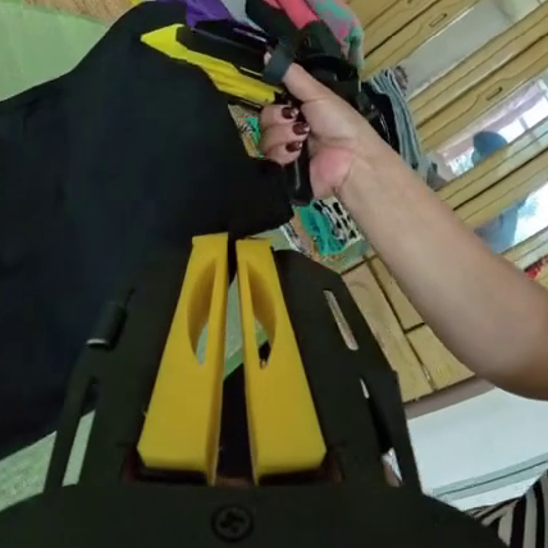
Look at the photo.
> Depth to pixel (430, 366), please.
1.74 m
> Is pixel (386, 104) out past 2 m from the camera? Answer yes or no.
no
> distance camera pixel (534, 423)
1.67 m
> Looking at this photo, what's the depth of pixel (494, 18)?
1.14 m
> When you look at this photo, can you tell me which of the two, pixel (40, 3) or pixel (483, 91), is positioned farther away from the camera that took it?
pixel (483, 91)
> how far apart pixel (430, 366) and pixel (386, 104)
1.30 m
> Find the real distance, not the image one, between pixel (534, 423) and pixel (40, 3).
2.67 m
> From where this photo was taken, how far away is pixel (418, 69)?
1.35 m
